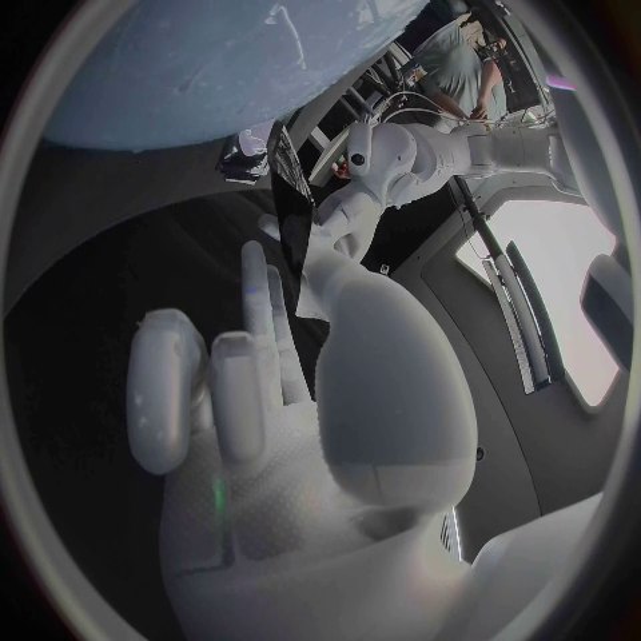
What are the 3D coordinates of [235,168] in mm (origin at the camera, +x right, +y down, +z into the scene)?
(-155, -236, 284)

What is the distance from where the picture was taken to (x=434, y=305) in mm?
2034

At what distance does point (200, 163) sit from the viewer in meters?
0.209

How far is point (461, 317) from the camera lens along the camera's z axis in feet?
5.150

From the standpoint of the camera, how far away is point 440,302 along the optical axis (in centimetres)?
195.6

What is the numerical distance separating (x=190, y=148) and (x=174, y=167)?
3.0 centimetres

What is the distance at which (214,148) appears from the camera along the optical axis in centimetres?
20.9

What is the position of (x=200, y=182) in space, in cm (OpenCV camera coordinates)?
(-19.9, -19.3, 24.1)

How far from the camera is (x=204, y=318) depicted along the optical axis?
0.534m

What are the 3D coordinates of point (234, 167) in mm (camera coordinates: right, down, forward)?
(-154, -234, 277)

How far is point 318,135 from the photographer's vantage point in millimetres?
1082

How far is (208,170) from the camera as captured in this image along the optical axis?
0.773ft

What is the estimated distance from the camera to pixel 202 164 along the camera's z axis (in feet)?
0.698
